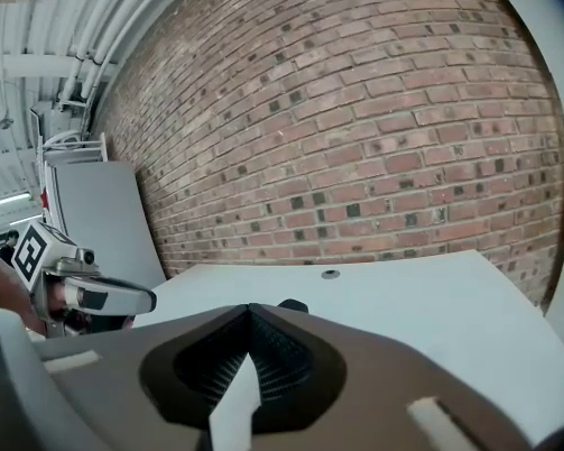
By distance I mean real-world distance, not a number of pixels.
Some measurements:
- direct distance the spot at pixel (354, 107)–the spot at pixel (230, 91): 47 centimetres
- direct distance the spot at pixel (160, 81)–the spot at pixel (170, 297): 118 centimetres
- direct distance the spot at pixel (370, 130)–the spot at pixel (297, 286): 52 centimetres
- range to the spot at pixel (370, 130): 45 centimetres
